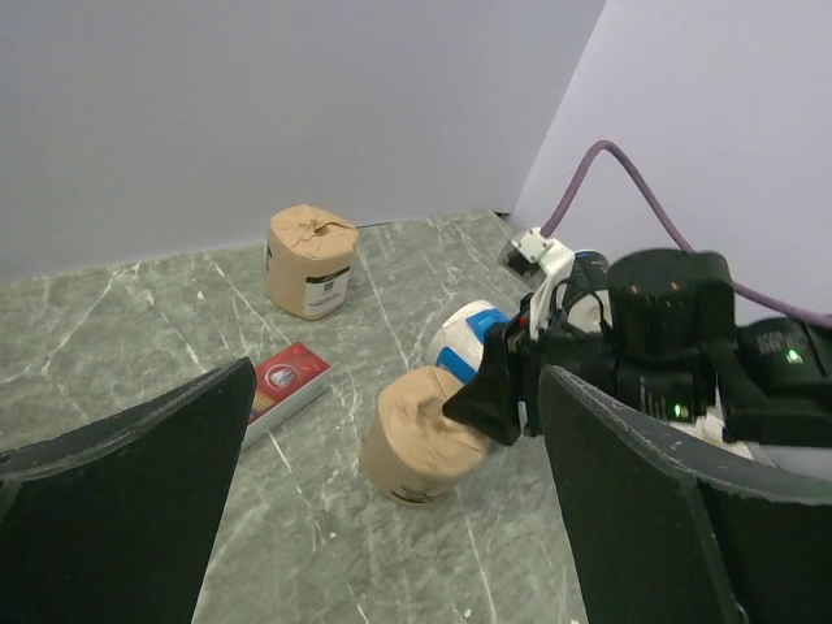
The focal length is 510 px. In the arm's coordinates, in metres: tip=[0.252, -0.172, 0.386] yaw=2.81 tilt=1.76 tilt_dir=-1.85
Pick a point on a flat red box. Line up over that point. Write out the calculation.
Flat red box: pixel (285, 388)
Where the gripper would land: below the picture
Offset right in the picture ≈ -0.057 m
Offset up in the picture ≈ 0.265 m
Picture right, in the arm's axes = (cos(yaw), sin(yaw)) = (cos(2.81), sin(2.81)) = (-0.946, 0.326)
Picture up, in the arm's axes = (-sin(yaw), cos(yaw)) = (-0.326, -0.946)
Move = offset right × picture right + offset up × picture up = -0.057 × (-0.946, 0.326) + 0.265 × (-0.326, -0.946) = (-0.032, -0.269) m
Target = tip + move = (0.252, -0.172) + (-0.032, -0.269) = (0.220, -0.441) m
Distance to move = √((-0.032)² + (-0.269)²) = 0.271 m
Lined up before the move (within 0.02 m)? 0.271 ≥ 0.02, so no
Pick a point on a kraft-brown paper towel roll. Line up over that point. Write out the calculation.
Kraft-brown paper towel roll: pixel (419, 449)
Where the gripper would land: below the picture
Offset right in the picture ≈ 0.073 m
Offset up in the picture ≈ 0.166 m
Picture right, in the arm's axes = (cos(yaw), sin(yaw)) = (cos(2.81), sin(2.81)) = (-0.946, 0.326)
Picture up, in the arm's axes = (-sin(yaw), cos(yaw)) = (-0.326, -0.946)
Move = offset right × picture right + offset up × picture up = 0.073 × (-0.946, 0.326) + 0.166 × (-0.326, -0.946) = (-0.123, -0.133) m
Target = tip + move = (0.252, -0.172) + (-0.123, -0.133) = (0.129, -0.305) m
Distance to move = √((-0.123)² + (-0.133)²) = 0.181 m
Lined up before the move (within 0.02 m)? 0.181 ≥ 0.02, so no
